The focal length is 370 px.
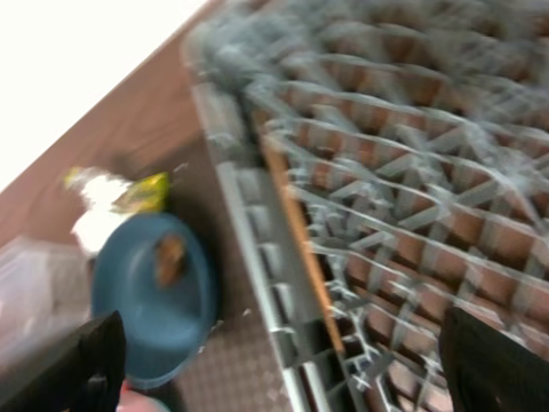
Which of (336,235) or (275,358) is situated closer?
(336,235)

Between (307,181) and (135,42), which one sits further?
(135,42)

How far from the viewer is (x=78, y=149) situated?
2.150ft

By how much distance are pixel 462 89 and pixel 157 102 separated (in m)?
0.42

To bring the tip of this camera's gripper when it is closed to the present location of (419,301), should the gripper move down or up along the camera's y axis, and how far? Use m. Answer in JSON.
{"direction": "down", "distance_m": 0.052}

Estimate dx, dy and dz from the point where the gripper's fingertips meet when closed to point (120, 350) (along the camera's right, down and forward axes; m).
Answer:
(-0.043, 0.003, 0.003)

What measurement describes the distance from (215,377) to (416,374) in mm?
233

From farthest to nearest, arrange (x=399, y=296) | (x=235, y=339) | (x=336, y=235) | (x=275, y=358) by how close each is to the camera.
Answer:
(x=235, y=339)
(x=275, y=358)
(x=336, y=235)
(x=399, y=296)

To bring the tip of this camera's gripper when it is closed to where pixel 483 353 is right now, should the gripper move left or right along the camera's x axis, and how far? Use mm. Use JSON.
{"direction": "right", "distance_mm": 38}

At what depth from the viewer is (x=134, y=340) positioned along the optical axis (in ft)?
1.66

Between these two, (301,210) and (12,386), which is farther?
(301,210)

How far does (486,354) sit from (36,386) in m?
0.08

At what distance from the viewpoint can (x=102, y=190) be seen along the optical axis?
21.25 inches

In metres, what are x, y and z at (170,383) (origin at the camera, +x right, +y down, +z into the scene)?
(-0.131, 0.225, 0.473)

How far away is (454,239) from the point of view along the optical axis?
320 millimetres

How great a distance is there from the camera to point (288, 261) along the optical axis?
1.159 ft

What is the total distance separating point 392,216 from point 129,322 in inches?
15.15

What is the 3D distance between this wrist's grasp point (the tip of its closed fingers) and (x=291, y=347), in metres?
0.22

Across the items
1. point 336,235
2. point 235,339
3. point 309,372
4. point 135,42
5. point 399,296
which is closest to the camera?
point 309,372

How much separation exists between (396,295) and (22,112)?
2.100 feet

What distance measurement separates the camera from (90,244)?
569 mm

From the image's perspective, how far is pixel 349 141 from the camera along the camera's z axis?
1.263 ft

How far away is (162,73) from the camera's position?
1.863 feet

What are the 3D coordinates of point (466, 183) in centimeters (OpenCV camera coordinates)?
(16.7, -1.9, 31.8)

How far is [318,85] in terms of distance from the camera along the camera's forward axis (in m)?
0.41

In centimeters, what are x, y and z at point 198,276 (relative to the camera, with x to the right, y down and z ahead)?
(-9.5, 8.8, 47.0)

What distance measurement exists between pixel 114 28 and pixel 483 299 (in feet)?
1.86
